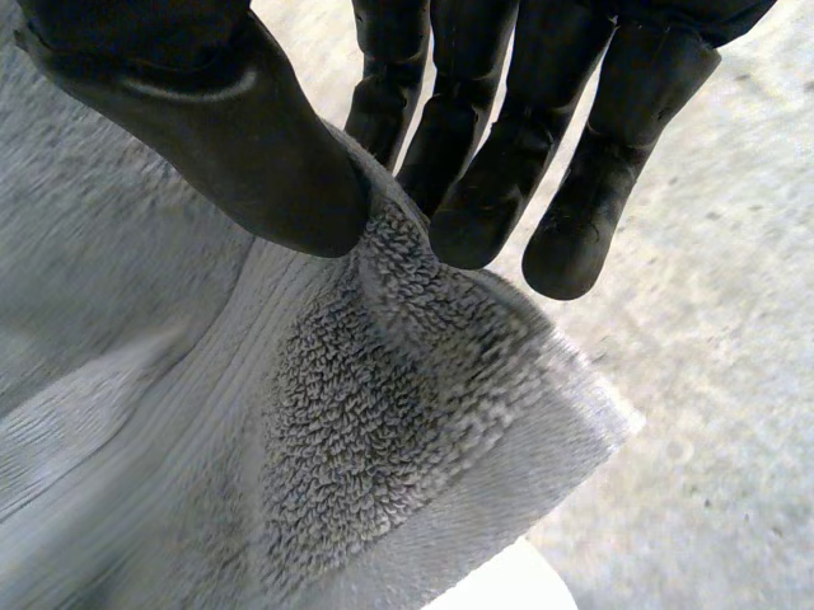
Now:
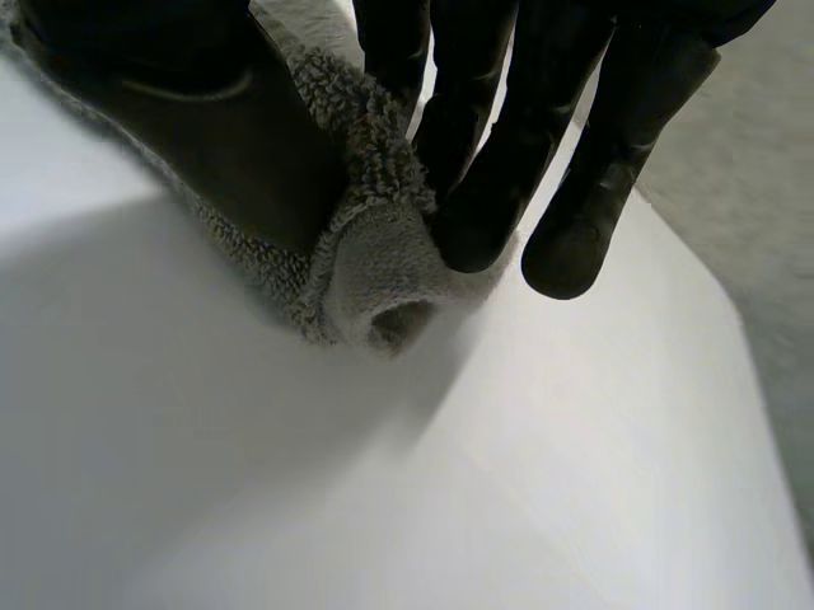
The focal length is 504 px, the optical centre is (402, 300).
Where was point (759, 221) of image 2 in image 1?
[586, 532]
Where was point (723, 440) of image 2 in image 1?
out of view
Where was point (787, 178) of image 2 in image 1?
[599, 498]
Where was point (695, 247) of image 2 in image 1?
[539, 550]
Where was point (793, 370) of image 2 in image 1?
out of view
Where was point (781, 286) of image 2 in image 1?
[615, 590]
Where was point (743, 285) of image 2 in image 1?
[585, 587]
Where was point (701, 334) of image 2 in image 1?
out of view
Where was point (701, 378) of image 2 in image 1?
out of view
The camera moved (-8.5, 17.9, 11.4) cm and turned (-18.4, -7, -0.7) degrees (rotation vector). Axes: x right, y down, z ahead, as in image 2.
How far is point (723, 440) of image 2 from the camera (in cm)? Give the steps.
In image 1: out of view, so can't triangulate
Depth by eye ≈ 31.2 cm
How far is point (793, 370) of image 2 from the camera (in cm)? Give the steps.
In image 1: out of view, so can't triangulate
Depth by eye ≈ 60.5 cm
